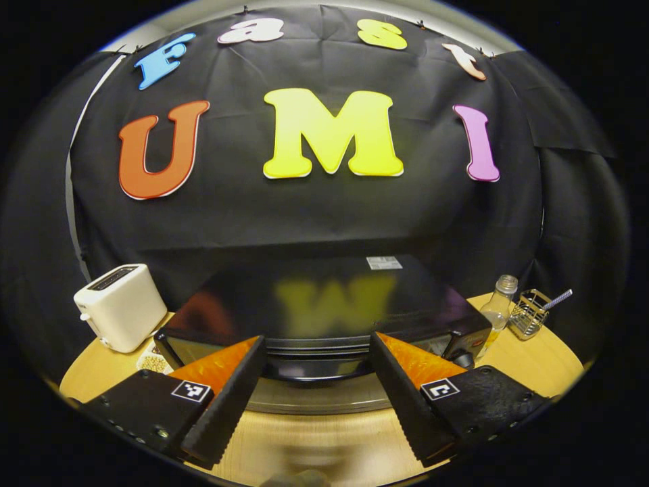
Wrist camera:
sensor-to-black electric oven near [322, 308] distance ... 0.189 m
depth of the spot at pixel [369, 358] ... 0.135 m
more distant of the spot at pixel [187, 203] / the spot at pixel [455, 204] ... the spot at pixel [455, 204]
